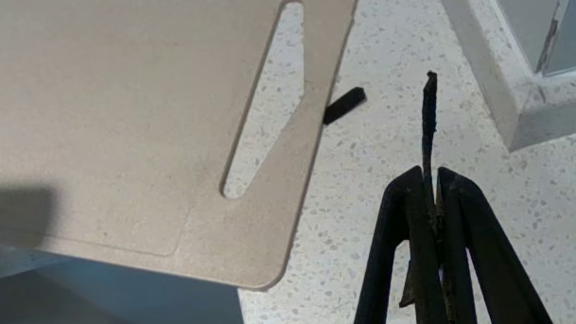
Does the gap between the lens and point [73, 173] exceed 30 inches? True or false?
false
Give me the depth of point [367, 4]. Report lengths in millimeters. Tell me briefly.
In this image, the depth of point [367, 4] is roughly 408 millimeters.
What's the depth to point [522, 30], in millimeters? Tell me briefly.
The distance between the lens and point [522, 30] is 306 millimeters.
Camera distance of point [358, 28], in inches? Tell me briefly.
From the viewpoint of this photo, point [358, 28] is 15.7 inches away.
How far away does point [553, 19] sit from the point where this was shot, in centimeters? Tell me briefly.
The z-distance from the camera to point [553, 19] is 27.3 centimeters.
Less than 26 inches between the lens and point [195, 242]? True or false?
true
